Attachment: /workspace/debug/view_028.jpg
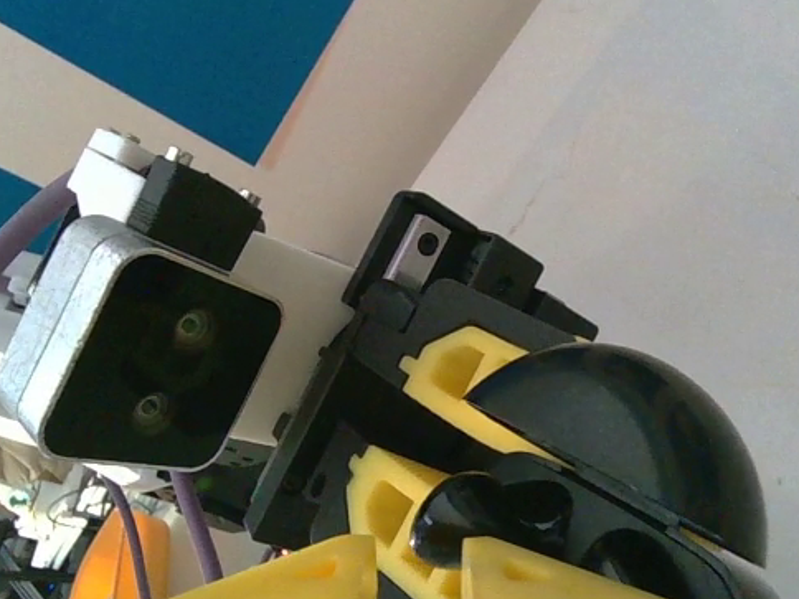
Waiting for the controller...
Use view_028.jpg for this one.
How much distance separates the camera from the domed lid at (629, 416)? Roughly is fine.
8 cm
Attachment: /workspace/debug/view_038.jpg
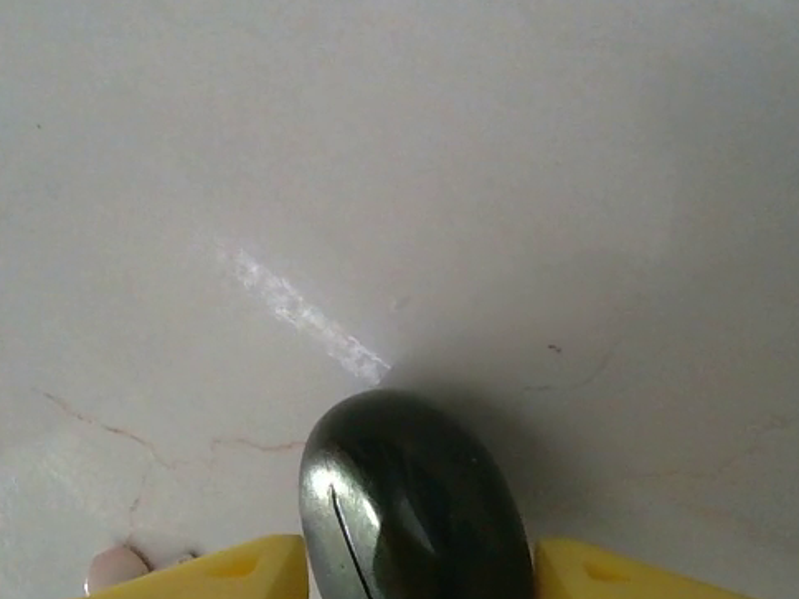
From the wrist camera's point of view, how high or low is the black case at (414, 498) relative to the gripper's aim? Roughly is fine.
1 cm up
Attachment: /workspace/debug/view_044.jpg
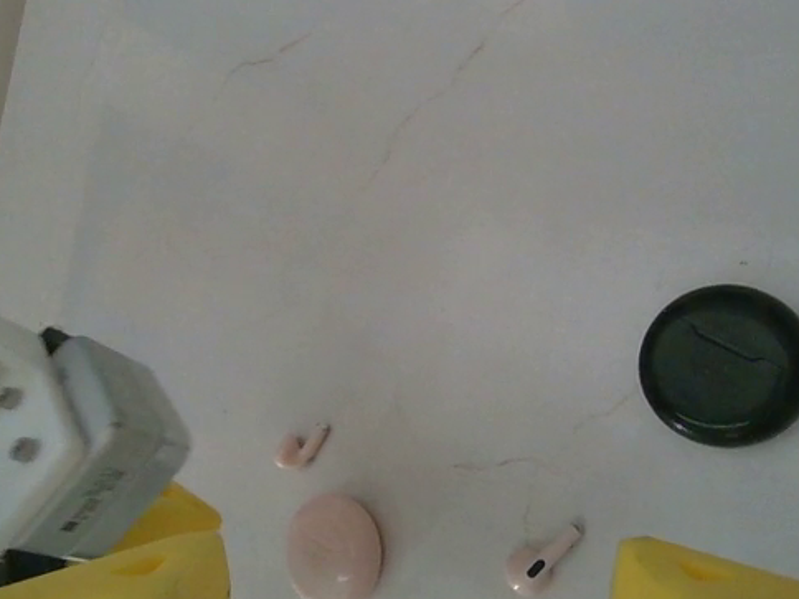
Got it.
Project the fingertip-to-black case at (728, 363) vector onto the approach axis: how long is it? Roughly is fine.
10 cm
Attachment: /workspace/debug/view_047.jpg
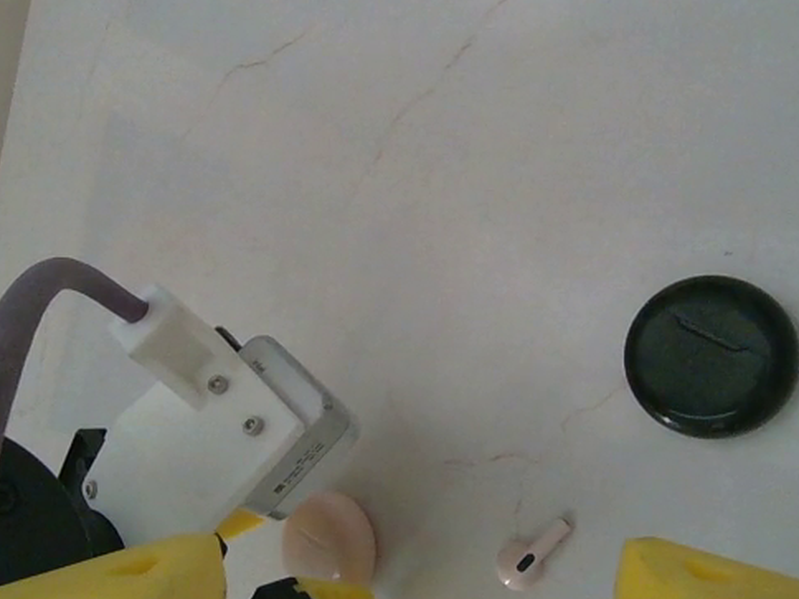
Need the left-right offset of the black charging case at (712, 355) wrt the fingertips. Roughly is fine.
9 cm to the right
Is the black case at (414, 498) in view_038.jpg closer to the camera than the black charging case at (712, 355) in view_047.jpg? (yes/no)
Yes
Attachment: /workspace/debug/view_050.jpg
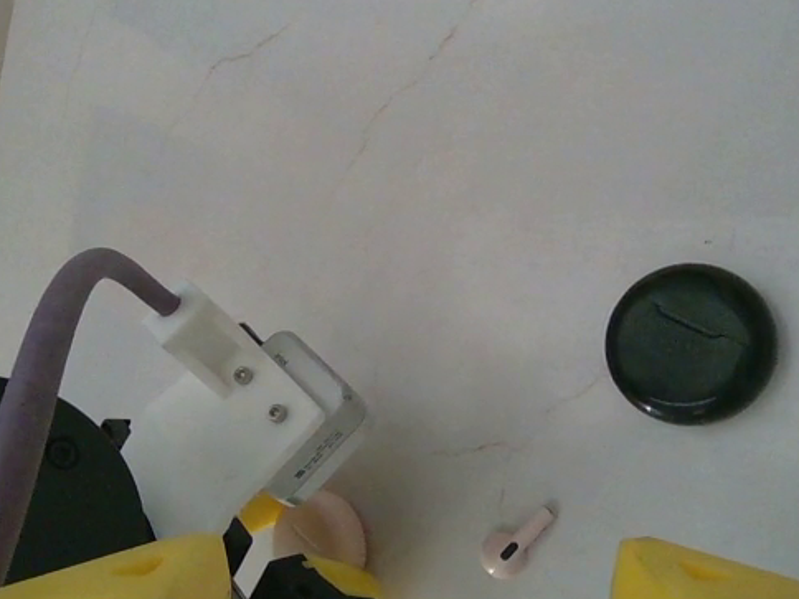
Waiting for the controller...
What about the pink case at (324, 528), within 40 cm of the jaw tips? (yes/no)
Yes
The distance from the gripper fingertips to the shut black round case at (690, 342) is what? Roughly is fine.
13 cm
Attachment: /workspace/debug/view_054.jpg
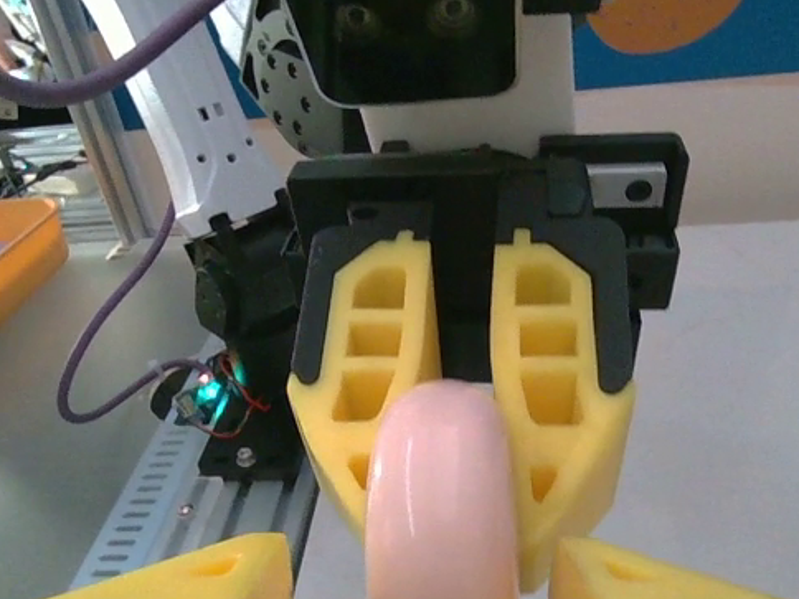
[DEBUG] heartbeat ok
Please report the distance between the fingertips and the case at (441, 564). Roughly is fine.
2 cm
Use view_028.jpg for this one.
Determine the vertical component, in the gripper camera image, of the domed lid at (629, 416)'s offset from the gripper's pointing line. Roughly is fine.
3 cm up
